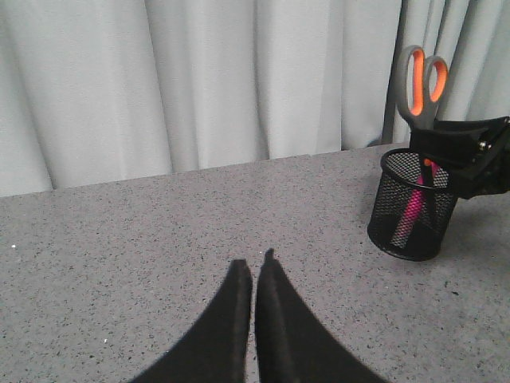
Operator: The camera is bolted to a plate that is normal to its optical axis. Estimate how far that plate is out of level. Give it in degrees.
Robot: 57°
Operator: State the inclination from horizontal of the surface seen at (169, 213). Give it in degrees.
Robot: 0°
